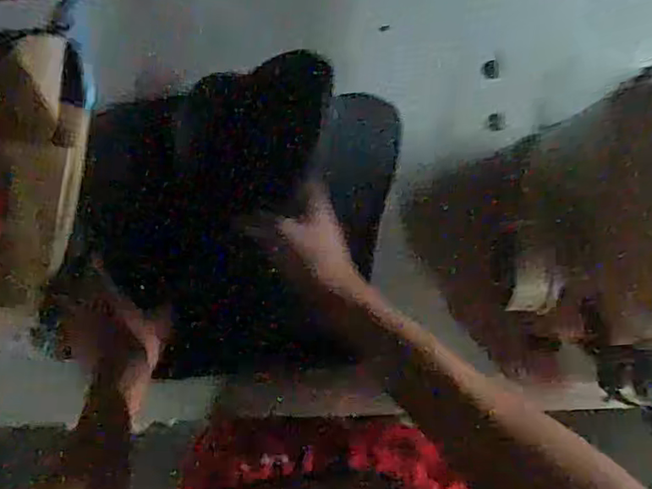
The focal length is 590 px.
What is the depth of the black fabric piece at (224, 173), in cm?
63.5
